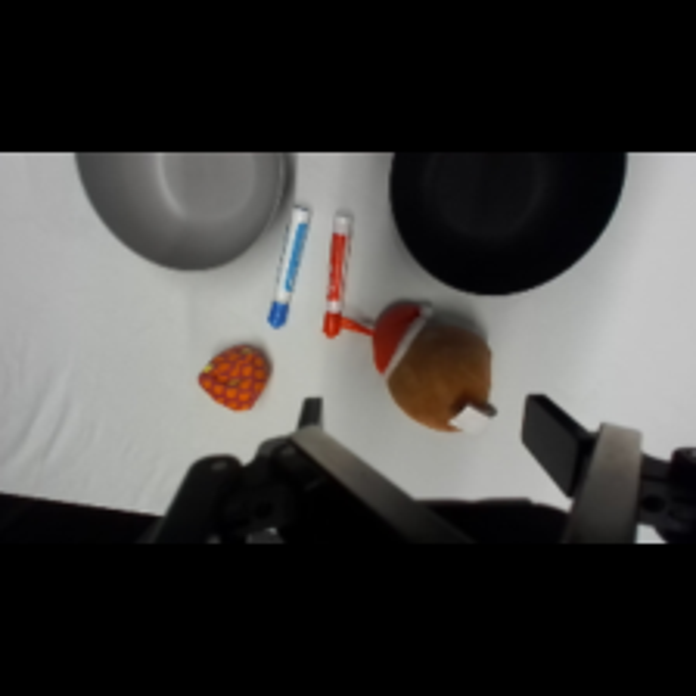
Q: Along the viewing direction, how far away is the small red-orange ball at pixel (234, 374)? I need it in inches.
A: 15.4 in.
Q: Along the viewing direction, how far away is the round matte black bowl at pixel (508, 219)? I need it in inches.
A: 13.9 in.
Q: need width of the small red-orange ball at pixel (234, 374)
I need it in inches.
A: My estimate is 2.5 in.
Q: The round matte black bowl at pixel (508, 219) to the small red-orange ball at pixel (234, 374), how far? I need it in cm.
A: They're about 30.9 cm apart.
